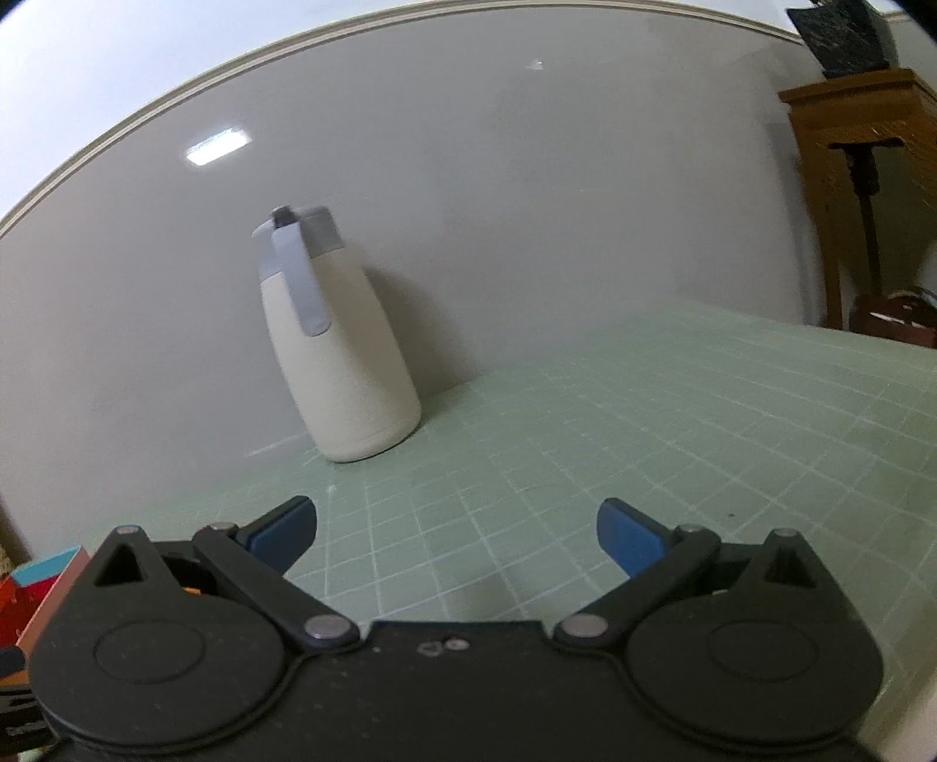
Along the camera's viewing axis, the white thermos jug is 41.6 cm out.
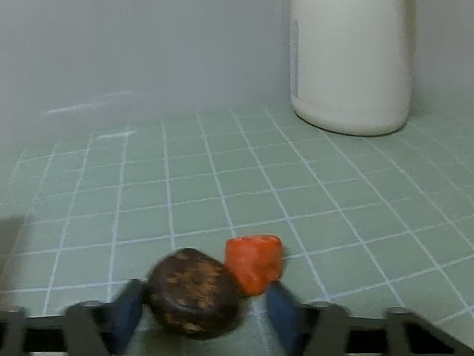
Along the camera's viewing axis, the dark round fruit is 14.5 cm out.
